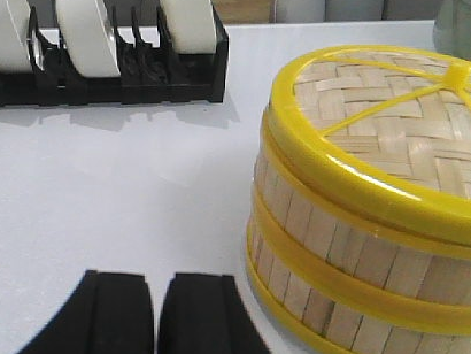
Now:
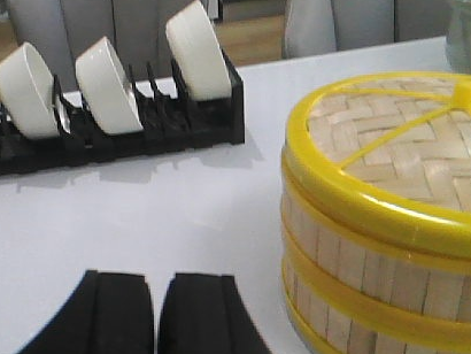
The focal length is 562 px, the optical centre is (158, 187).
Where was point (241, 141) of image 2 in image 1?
[219, 100]
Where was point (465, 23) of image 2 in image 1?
[457, 8]
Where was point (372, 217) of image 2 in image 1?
[349, 188]
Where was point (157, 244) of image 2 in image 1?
[124, 194]
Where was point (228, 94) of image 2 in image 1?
[212, 50]
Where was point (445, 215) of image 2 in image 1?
[422, 193]
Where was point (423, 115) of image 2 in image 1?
[412, 91]
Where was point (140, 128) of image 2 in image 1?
[118, 74]
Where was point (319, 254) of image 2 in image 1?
[289, 220]
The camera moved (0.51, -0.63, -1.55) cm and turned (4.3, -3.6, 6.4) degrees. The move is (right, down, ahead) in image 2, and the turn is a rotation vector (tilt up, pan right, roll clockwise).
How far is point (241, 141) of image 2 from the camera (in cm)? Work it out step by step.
Match in image 1: (219, 100)
Lens distortion: small
With the camera's turn undone = (219, 100) rotated by (-4.3, 3.6, -6.4) degrees = (246, 134)
Parallax in y = 134 − 141 = -7 px, too small to triangulate
Depth ≈ 69.0 cm
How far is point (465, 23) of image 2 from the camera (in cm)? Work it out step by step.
Match in image 1: (457, 8)
Lens distortion: small
With the camera's turn undone = (457, 8) rotated by (-4.3, 3.6, -6.4) degrees = (476, 14)
Parallax in x = 476 − 465 = 11 px
Pixels from centre = 476 − 158 = 318 px
Depth = (focal length × move right − pixels from centre × move ahead) / parallax = (562 × 0.51 − 318 × (-1.55)) / 11 = (286.62 − (-492.9)) / 11 = 779.52 / 11 = 70.9 cm
